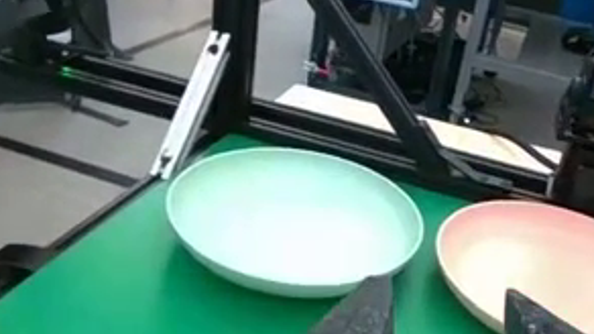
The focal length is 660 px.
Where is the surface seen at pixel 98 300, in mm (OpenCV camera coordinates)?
(-122, 83, 426)

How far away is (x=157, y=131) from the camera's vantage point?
2.486 meters

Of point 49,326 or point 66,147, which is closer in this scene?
point 49,326

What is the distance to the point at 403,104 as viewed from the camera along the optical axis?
59.6cm

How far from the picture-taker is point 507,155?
683 mm

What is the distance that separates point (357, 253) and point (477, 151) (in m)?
0.252

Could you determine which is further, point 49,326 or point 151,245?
point 151,245

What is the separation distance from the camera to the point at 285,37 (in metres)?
3.343

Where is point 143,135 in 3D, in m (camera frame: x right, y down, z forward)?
(-0.539, -0.111, 2.443)

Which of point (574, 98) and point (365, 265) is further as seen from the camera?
point (574, 98)

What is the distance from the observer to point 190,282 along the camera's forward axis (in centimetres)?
45.1

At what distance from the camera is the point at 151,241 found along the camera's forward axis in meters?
0.488

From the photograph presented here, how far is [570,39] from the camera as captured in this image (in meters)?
2.893

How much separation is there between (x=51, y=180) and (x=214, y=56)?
1.627 meters

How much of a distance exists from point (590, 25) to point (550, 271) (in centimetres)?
293.8

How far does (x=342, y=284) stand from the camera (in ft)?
1.399

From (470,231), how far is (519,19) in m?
2.835

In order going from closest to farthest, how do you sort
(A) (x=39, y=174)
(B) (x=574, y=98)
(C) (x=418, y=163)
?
(B) (x=574, y=98) → (C) (x=418, y=163) → (A) (x=39, y=174)

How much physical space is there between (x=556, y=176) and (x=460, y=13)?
7.820ft

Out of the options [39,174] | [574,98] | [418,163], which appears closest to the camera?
[574,98]

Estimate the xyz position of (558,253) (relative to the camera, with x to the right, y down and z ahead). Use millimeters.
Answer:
(213, 70, 513)

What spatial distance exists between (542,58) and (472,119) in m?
0.399

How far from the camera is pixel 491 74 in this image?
270.9 centimetres
